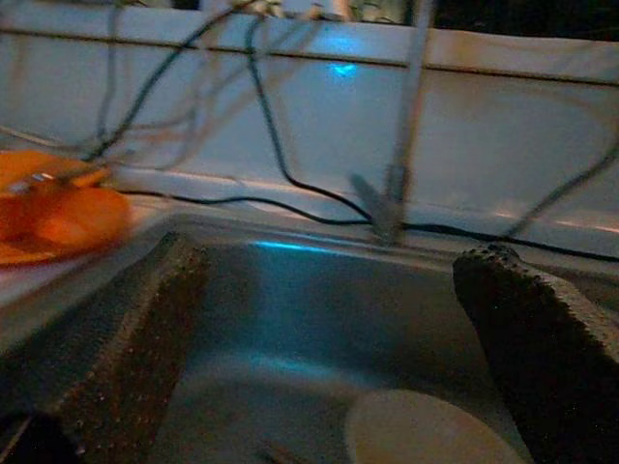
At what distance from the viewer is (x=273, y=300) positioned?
44.3 cm

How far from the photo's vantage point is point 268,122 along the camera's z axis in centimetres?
48.3

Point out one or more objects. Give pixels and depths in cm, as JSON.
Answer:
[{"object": "pale round dish", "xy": [425, 436], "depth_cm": 36.0}, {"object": "tap", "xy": [396, 193], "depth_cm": 43.8}]

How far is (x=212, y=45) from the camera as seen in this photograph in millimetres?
448

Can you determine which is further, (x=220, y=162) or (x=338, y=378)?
(x=220, y=162)

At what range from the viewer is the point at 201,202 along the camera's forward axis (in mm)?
523

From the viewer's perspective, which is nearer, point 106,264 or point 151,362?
point 151,362

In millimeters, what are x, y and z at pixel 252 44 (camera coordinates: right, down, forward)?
(-62, -207, 442)

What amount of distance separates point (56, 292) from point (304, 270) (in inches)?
9.26

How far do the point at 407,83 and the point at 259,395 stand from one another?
371mm

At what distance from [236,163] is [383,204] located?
0.212m

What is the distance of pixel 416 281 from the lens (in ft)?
1.358

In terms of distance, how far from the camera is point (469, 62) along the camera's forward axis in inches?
16.25

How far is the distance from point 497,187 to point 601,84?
0.145 meters

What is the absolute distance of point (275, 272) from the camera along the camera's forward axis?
437 mm

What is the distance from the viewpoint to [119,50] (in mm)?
478

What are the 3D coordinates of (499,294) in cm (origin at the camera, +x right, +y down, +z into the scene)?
(4.2, 1.5, 8.3)

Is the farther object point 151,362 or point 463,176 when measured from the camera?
point 463,176
